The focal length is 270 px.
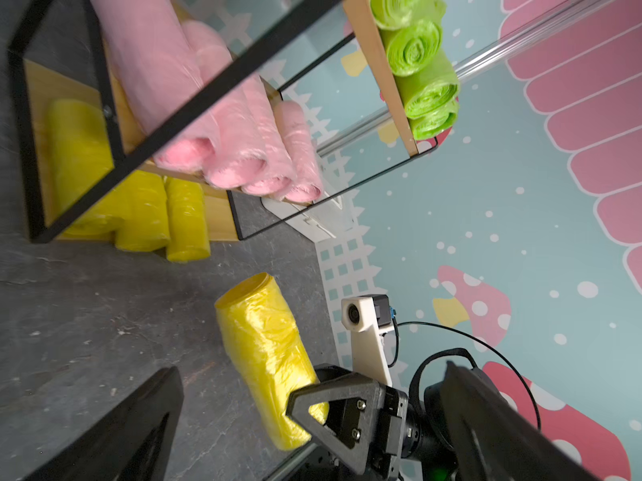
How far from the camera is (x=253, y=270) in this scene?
0.514 meters

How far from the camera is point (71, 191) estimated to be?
0.803 ft

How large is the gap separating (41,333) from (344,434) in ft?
0.920

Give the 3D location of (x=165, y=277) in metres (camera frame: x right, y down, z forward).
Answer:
(-0.210, 0.046, 0.351)

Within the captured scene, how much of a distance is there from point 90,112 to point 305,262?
511 millimetres

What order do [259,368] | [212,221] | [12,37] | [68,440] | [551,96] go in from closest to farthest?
[259,368] → [68,440] → [12,37] → [212,221] → [551,96]

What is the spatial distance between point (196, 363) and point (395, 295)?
0.524 meters

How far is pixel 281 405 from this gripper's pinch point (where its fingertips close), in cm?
13.4

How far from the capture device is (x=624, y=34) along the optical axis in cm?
60.8

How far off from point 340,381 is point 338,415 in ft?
0.107

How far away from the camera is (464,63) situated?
733 mm

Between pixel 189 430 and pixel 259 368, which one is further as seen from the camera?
pixel 189 430

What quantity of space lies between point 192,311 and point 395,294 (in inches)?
20.59

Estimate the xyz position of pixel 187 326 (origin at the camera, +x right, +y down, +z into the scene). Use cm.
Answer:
(-18.1, 10.8, 35.7)

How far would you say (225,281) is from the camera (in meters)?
0.442

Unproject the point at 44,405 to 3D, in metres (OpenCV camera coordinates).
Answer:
(-0.236, 0.132, 0.220)

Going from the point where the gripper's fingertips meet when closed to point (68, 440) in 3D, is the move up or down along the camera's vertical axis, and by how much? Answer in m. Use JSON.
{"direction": "down", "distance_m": 0.115}

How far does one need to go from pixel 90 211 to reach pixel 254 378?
21.3 centimetres

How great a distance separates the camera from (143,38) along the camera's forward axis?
0.161 meters

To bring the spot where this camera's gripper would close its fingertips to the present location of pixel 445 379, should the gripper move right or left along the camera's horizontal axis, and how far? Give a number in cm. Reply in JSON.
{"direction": "right", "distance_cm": 4.6}

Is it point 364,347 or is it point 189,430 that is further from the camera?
point 189,430

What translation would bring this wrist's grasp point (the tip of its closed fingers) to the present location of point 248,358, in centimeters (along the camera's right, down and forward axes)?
(-4.9, 3.3, 10.1)

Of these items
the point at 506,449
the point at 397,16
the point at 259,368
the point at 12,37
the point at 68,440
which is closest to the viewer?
the point at 506,449

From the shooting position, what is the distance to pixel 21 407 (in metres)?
0.209

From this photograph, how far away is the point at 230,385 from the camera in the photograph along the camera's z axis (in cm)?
38.8

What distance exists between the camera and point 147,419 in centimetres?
8.2

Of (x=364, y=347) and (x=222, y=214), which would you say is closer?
(x=364, y=347)
